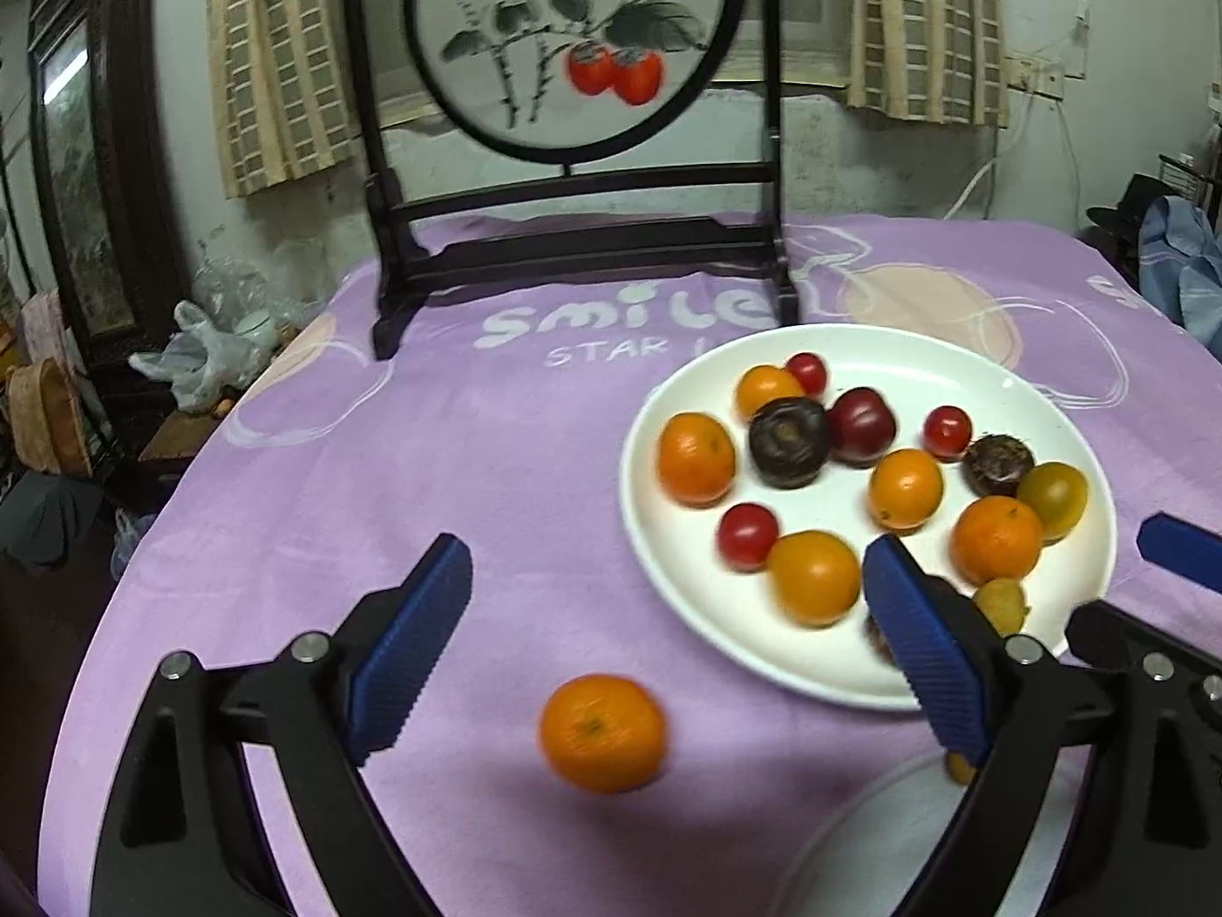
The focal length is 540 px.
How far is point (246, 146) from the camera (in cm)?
69.1
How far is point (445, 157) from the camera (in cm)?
96.0
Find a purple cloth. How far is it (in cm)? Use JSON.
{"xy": [488, 432], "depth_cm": 31.7}
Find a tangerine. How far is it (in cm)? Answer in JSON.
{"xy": [604, 731], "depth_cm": 14.8}
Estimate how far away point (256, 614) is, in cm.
20.1
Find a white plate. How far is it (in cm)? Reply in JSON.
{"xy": [919, 374], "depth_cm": 32.1}
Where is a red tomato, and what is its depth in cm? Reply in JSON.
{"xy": [750, 527], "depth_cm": 22.0}
